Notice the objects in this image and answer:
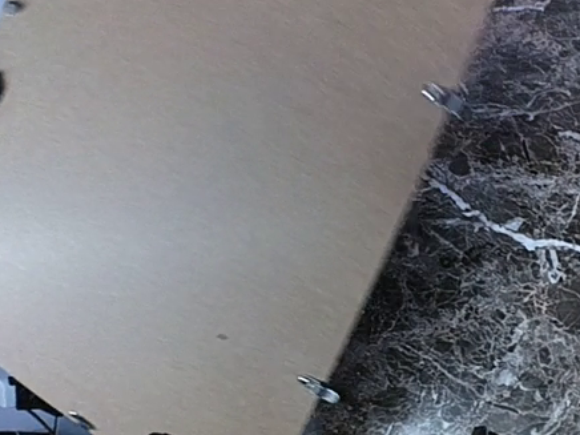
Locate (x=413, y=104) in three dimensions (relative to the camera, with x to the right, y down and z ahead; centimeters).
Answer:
(5.5, -5.1, 19.7)

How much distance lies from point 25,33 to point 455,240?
1.043 ft

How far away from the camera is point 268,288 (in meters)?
0.236

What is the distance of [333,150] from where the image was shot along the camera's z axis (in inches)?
8.30

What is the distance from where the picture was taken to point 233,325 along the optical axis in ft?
0.810

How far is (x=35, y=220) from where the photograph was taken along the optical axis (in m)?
0.273

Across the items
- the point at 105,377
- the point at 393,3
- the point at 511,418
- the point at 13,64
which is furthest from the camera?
the point at 105,377

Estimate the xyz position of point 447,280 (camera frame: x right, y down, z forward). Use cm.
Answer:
(10.4, 4.1, 28.8)

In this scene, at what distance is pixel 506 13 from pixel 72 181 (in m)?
0.323

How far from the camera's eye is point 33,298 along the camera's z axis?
0.952 ft

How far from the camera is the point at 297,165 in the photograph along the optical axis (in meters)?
0.217

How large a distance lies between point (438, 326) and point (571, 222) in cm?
11.0

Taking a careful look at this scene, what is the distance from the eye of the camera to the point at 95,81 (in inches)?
9.43

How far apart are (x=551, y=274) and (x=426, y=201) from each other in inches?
4.15

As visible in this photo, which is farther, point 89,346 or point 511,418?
point 89,346

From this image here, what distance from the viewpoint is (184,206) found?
0.238 meters

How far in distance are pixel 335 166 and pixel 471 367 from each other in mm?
157

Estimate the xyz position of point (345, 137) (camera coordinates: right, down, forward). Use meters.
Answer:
(0.025, -0.037, 0.208)

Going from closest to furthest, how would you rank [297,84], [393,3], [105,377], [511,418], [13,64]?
[393,3] < [297,84] < [511,418] < [13,64] < [105,377]

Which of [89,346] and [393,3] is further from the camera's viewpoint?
[89,346]

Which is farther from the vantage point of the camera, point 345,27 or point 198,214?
point 198,214

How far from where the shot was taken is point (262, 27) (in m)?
0.207

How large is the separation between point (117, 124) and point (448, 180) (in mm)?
218
